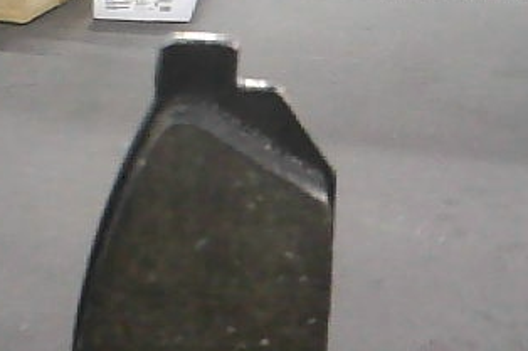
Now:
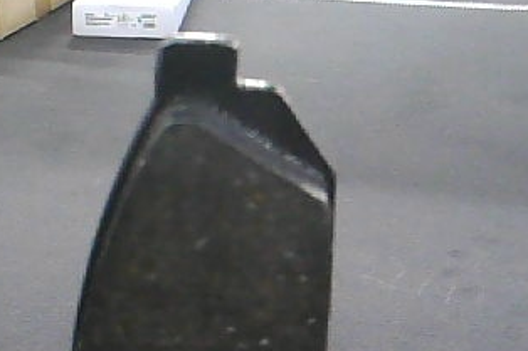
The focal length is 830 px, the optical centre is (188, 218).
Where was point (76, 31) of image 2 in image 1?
[96, 14]
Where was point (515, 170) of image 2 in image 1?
[504, 134]
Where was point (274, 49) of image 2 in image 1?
[281, 32]
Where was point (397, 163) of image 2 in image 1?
[397, 128]
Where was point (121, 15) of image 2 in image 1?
[140, 0]
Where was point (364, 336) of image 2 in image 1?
[367, 267]
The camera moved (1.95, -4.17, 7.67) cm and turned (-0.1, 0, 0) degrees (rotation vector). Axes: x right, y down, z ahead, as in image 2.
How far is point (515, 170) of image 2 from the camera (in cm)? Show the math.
In image 1: (504, 134)
Lens distortion: small
Corrected for the turn = (504, 134) rotated by (0.1, 0, 0) degrees = (504, 133)
Parallax in y = 133 - 170 = -37 px
Pixels from centre = 133 - 218 = -85 px
Depth = (focal length * move down - pixels from centre * move ahead) / parallax = (830 * (-4.17) - (-85) * 7.67) / (-37) = (-3461.1 - (-651.95)) / (-37) = -2809.15 / (-37) = 75.9 cm
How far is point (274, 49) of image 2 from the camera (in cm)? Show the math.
In image 1: (281, 32)
Lens distortion: small
Corrected for the turn = (281, 32) rotated by (0.1, 0, 0) degrees = (281, 30)
Parallax in y = 30 - 49 = -19 px
Pixels from centre = 30 - 218 = -188 px
Depth = (focal length * move down - pixels from centre * move ahead) / parallax = (830 * (-4.17) - (-188) * 7.67) / (-19) = (-3461.1 - (-1441.96)) / (-19) = -2019.14 / (-19) = 106.3 cm
